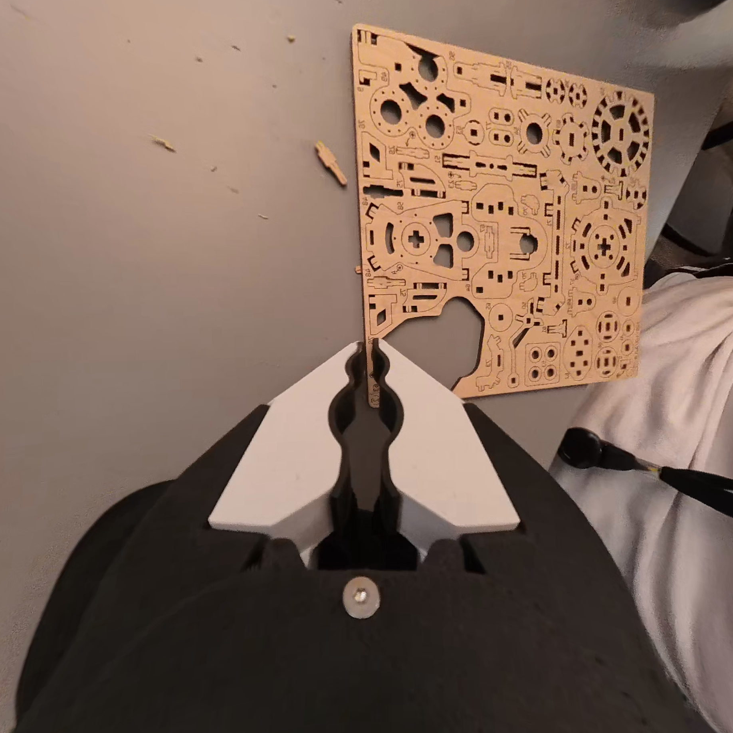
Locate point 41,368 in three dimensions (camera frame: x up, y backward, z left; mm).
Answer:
(-1, -122, 121)

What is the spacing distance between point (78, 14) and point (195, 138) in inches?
1.92

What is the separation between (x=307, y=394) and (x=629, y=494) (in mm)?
276

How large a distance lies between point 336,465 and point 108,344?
0.112m

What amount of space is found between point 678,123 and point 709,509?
246mm

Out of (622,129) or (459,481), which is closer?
(459,481)

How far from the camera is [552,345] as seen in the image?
0.187m

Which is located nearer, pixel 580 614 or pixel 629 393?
pixel 580 614

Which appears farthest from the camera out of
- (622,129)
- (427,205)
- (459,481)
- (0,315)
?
(622,129)

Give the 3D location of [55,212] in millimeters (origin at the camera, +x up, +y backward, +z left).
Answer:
(56, -120, 112)

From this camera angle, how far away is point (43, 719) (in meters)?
0.042

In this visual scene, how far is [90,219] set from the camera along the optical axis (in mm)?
123

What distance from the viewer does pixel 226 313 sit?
0.456 ft

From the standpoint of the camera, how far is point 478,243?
0.168 meters

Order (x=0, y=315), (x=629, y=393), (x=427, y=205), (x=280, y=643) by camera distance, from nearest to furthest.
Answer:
(x=280, y=643) → (x=0, y=315) → (x=427, y=205) → (x=629, y=393)

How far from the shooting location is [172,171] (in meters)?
0.129

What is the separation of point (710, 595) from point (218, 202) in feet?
1.152

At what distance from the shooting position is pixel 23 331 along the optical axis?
120mm

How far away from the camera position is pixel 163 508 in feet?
0.221

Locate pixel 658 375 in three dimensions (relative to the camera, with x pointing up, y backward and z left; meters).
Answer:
(-0.007, -0.249, -0.229)

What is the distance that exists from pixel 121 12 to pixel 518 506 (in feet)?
0.670

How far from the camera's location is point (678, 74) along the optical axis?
19.6 centimetres
